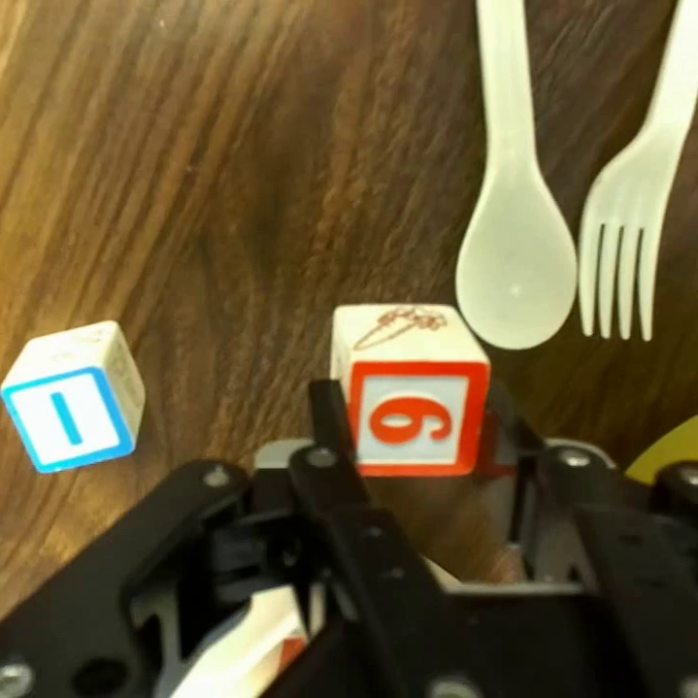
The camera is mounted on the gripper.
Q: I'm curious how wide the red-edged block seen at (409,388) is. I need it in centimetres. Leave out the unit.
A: 3
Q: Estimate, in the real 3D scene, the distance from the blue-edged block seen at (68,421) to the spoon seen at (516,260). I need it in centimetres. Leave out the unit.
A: 14
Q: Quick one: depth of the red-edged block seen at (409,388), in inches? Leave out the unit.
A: 6
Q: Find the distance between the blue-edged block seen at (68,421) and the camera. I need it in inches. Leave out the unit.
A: 8
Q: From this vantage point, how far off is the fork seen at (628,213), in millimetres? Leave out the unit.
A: 213
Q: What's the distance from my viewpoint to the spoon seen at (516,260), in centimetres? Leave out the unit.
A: 21
